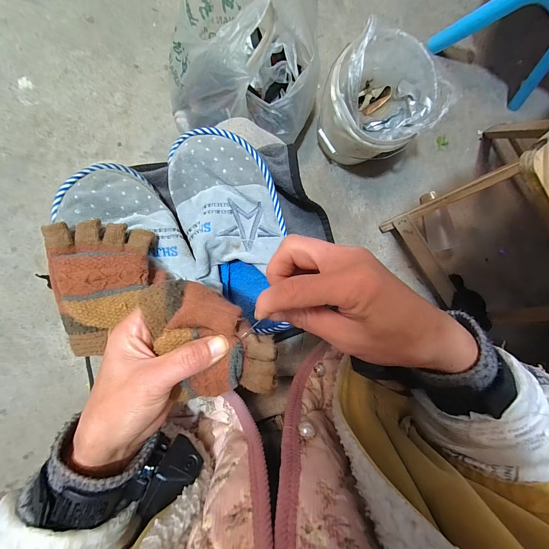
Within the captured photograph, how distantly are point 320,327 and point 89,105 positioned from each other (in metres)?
0.88

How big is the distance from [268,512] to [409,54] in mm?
857

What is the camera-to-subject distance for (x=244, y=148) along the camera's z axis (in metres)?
0.26

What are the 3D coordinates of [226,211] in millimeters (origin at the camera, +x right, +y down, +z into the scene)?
(-49, -64, 261)

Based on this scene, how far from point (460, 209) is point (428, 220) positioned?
134mm

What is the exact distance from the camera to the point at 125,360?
17.2 cm

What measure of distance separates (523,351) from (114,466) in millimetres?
1273

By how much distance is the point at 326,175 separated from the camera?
788 mm

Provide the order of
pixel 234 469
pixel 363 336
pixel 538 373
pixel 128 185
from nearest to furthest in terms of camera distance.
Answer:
pixel 363 336
pixel 234 469
pixel 538 373
pixel 128 185

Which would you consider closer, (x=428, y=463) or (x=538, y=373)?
(x=428, y=463)

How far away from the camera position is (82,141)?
2.262ft

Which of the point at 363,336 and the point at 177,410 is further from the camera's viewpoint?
the point at 177,410

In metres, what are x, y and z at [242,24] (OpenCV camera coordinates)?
(-0.059, -0.469, 0.481)

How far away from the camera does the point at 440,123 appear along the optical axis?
827mm

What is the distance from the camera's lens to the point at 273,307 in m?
0.16

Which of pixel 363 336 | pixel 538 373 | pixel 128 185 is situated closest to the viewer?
pixel 363 336

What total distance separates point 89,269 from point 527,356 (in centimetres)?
130.5

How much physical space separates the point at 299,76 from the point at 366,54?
0.535ft

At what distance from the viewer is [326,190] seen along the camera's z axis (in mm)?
792

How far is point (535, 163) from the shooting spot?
278mm

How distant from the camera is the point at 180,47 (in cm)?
54.4

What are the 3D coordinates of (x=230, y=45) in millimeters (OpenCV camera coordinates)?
(-85, -438, 491)

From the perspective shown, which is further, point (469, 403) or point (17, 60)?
point (17, 60)
